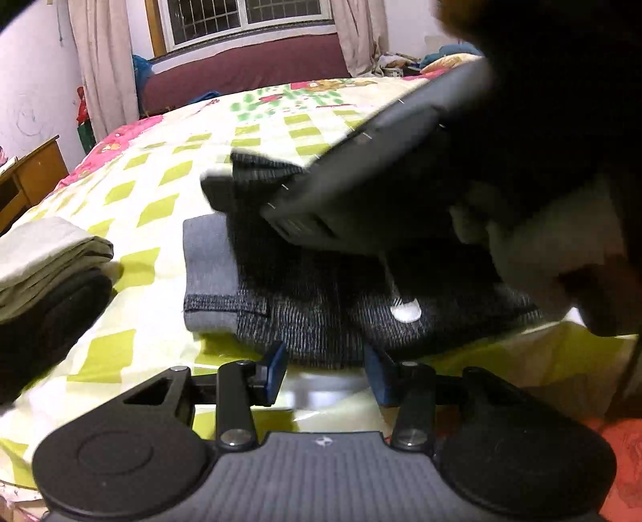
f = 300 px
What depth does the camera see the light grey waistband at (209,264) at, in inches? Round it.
about 7 inches

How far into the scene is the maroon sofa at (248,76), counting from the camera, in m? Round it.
about 1.71 meters

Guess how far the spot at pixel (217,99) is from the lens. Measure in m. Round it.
about 1.00 meters

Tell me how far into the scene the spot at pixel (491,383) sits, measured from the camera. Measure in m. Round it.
about 0.08 meters

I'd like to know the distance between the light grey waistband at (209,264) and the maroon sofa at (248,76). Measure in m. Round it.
about 2.14 meters

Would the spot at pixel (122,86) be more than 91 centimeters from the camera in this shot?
yes

